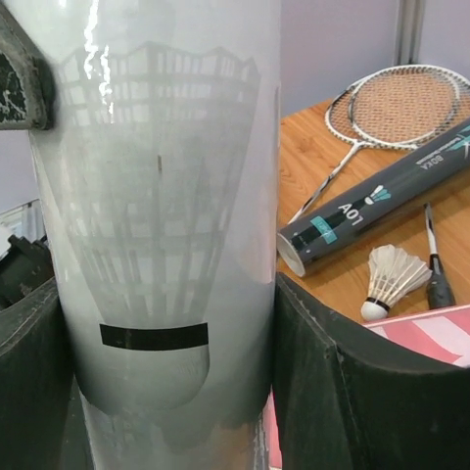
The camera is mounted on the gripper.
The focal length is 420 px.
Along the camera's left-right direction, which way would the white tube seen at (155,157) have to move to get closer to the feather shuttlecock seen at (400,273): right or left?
right
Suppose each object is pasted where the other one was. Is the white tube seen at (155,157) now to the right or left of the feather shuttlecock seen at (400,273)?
right
